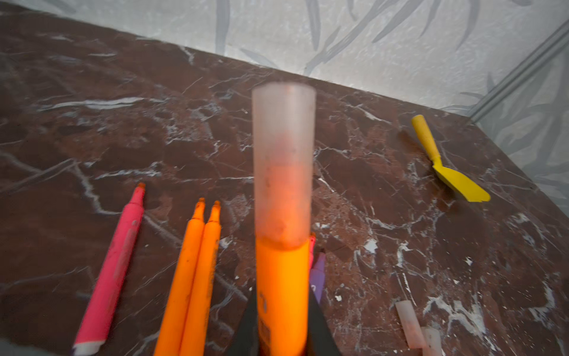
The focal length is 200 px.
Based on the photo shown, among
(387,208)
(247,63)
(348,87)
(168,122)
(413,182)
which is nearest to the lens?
(168,122)

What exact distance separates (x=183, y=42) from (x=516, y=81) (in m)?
0.891

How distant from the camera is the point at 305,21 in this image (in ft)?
1.357

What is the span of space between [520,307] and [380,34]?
20.05 inches

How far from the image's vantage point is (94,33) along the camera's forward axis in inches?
12.77

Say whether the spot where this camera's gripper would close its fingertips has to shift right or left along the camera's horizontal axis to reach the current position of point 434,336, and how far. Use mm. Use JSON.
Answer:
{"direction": "right", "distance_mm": 146}

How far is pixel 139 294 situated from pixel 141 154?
0.454 feet

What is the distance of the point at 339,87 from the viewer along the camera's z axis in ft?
1.558

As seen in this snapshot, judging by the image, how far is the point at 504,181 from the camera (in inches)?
17.73

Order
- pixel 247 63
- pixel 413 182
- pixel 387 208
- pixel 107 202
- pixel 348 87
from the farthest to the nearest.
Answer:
1. pixel 348 87
2. pixel 247 63
3. pixel 413 182
4. pixel 387 208
5. pixel 107 202

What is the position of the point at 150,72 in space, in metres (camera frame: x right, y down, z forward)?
(-0.207, -0.152, 0.309)

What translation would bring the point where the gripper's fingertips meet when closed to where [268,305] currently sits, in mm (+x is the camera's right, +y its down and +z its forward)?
(-3, -20, -42)

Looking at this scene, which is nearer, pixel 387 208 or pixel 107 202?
pixel 107 202

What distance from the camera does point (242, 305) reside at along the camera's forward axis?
17.0 centimetres

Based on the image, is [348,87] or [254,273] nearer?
[254,273]

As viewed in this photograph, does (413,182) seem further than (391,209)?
Yes

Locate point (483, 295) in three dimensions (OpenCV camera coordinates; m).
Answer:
(0.252, 0.139, 0.252)

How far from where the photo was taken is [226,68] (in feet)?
1.234

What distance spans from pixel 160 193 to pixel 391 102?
0.544 meters

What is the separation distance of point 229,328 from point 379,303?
150mm

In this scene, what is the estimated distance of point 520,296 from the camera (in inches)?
10.55

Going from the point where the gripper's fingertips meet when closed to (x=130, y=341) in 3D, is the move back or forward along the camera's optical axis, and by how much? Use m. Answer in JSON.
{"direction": "forward", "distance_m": 0.044}

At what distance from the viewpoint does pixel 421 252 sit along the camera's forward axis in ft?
0.859

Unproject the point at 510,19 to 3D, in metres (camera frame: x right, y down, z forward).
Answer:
(0.539, -0.349, 0.474)

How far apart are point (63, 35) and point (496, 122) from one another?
3.448 feet

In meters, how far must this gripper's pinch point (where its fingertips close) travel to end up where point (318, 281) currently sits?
0.107

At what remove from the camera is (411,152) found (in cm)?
40.0
